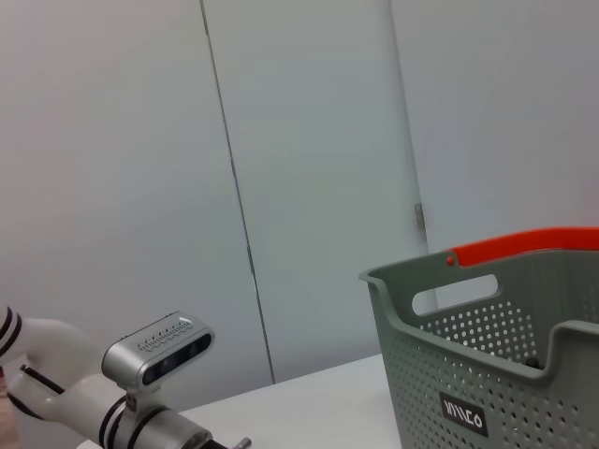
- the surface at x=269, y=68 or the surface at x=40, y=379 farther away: The surface at x=269, y=68
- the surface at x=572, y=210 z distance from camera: 69.4cm
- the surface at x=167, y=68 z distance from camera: 91.8cm
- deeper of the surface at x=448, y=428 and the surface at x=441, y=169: The surface at x=441, y=169
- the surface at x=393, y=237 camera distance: 98.3cm
